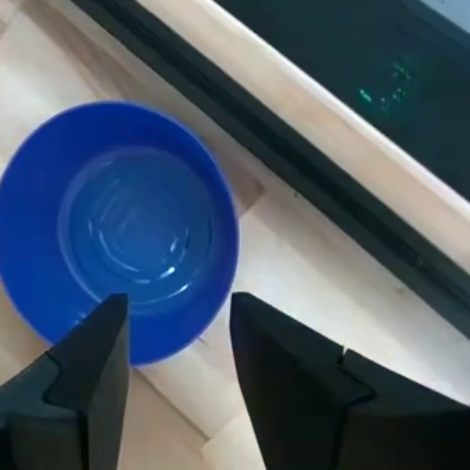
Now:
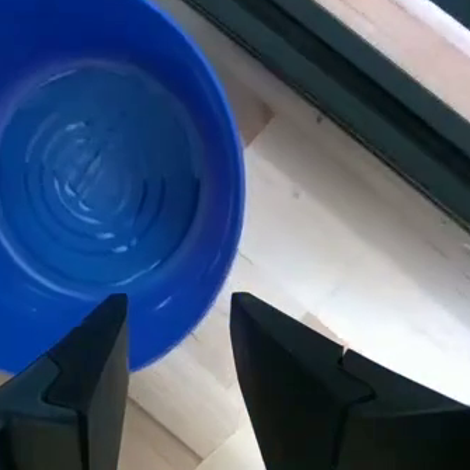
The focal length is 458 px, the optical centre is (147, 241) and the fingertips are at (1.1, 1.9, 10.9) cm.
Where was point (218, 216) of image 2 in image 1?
[221, 256]
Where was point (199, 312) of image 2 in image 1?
[205, 322]
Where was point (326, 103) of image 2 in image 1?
[298, 186]
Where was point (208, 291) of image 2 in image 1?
[212, 308]
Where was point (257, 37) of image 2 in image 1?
[253, 143]
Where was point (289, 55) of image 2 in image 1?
[273, 155]
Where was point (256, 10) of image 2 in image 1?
[253, 126]
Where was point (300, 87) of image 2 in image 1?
[282, 175]
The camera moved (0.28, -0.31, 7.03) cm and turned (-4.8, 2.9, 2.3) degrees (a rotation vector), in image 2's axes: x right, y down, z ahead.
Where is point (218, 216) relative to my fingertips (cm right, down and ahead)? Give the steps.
Match in image 1: (221, 256)
Lens distortion: small, but the point shifts too little to triangulate reliably
Estimated depth: about 15.4 cm
Right of the camera = (x - centre x) * depth / focal length = (218 - 147) * 15.4 / 458 = 2.4 cm
Down from the camera = (y - centre y) * depth / focal length = (216 - 241) * 15.4 / 458 = -0.8 cm
Offset = (right, down, depth) - fingertips = (2.4, -0.8, 15.4) - (1.1, 1.9, 10.9) = (1.3, -2.7, 4.5) cm
Is that point where the fingertips would close? no
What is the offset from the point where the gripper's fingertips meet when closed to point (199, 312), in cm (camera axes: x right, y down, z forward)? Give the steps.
Match in image 1: (205, 322)
Lens distortion: small
With the camera's turn undone = (205, 322) rotated by (4.8, -2.9, -2.3) degrees = (183, 281)
Shift in y = 281 - 312 = -31 px
Pixels from centre = 281 - 241 = 40 px
Depth = (focal length * move down - pixels from centre * move ahead) / shift = (458 * (-0.31) - 40 * 7.03) / (-31) = (-141.98 - 281.2) / (-31) = -423.18 / (-31) = 13.7 cm
Right of the camera = (x - centre x) * depth / focal length = (199 - 147) * 13.7 / 458 = 1.6 cm
Down from the camera = (y - centre y) * depth / focal length = (312 - 241) * 13.7 / 458 = 2.1 cm
Offset = (right, down, depth) - fingertips = (1.6, 2.1, 13.7) - (1.1, 1.9, 10.9) = (0.5, 0.2, 2.8) cm
Is that point where the fingertips would close? no
